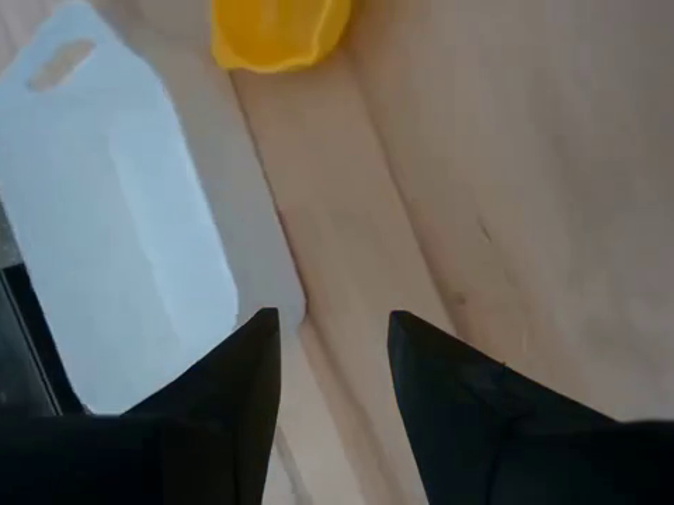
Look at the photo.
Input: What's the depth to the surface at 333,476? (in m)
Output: 0.275
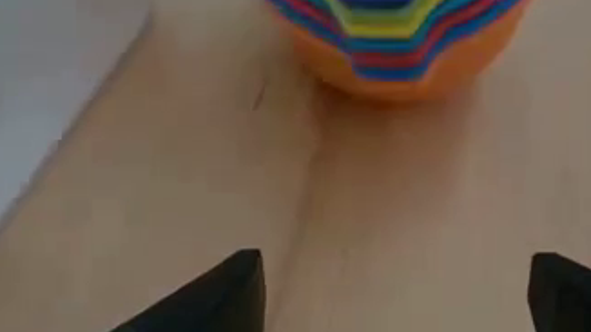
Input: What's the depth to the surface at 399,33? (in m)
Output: 0.143
